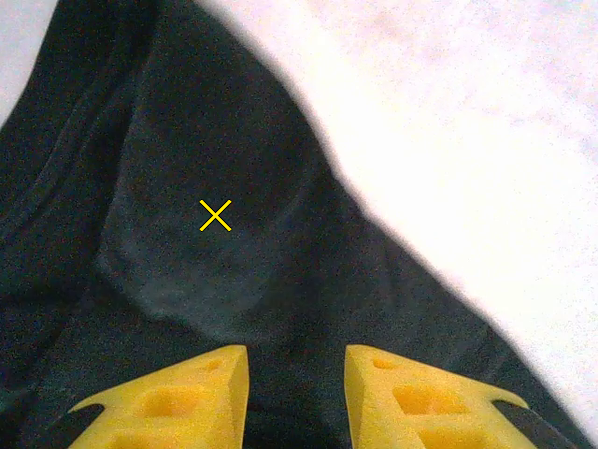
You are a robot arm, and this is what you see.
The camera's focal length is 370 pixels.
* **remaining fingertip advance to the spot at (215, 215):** 2.5 inches
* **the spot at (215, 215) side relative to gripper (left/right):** left
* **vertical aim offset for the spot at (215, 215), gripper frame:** up: 0.5 inches
